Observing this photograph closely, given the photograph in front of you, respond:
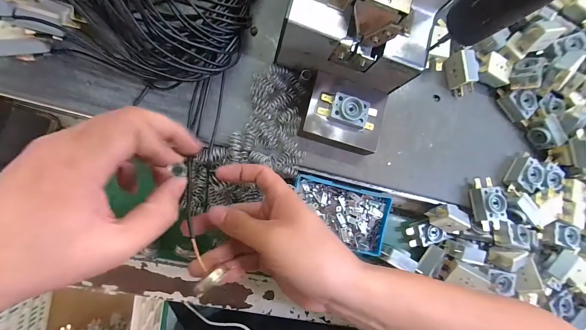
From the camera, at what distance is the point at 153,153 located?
6.29 inches

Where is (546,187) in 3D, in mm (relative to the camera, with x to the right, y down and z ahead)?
(294, 26, 313)

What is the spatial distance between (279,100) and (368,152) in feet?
0.353

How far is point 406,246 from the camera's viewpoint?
0.332 metres

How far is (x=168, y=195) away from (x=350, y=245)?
21.0cm

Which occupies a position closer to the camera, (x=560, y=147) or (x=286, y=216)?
(x=286, y=216)

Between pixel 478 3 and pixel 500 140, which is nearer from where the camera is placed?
pixel 478 3

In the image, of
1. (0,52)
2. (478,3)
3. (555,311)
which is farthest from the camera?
(555,311)

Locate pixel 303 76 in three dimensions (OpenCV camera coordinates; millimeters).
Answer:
(11, -92, 283)

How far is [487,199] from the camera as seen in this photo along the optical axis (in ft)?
0.994

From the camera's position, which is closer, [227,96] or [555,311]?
[227,96]

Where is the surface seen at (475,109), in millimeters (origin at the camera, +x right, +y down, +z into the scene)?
(222, -68, 329)

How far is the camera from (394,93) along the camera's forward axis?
1.032 feet

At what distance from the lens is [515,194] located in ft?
1.020

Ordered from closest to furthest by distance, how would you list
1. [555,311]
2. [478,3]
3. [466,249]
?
[478,3]
[466,249]
[555,311]

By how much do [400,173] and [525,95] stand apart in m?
0.178

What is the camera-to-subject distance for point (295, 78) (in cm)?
28.5

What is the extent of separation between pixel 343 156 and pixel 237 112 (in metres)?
0.123

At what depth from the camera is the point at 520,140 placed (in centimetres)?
33.8

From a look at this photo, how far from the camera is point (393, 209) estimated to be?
35.5 centimetres

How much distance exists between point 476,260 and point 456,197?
0.079m

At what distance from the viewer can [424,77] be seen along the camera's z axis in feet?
1.064

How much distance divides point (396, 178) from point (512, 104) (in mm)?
169
